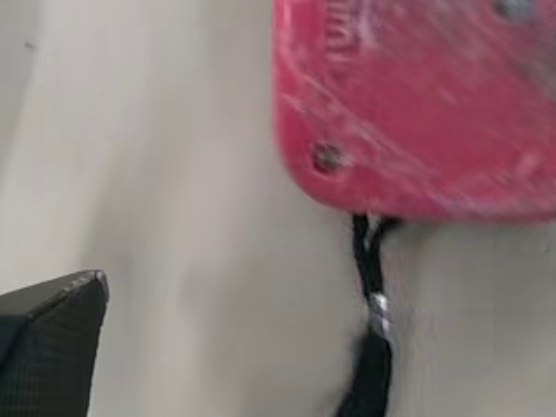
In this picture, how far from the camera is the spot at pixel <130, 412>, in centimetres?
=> 12.7
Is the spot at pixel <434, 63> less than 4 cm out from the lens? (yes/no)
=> no
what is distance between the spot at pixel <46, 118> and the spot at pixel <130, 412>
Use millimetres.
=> 56
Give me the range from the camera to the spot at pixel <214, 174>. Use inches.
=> 4.5
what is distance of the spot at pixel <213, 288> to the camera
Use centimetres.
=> 11.9
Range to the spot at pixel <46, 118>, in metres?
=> 0.117
